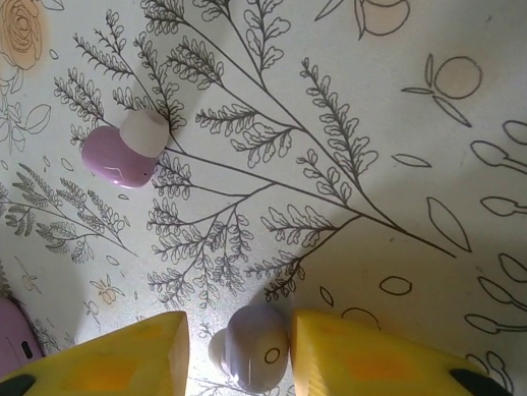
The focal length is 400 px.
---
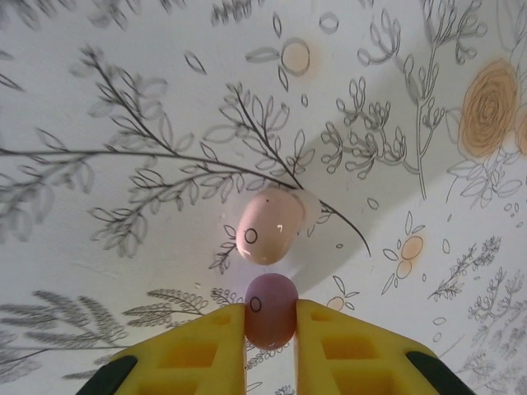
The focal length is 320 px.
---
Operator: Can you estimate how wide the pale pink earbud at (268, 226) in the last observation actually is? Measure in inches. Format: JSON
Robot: {"value_in": 0.6}
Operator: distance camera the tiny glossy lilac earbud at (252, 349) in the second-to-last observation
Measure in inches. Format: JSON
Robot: {"value_in": 3.5}
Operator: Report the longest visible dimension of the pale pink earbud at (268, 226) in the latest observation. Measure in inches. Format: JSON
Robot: {"value_in": 1.0}
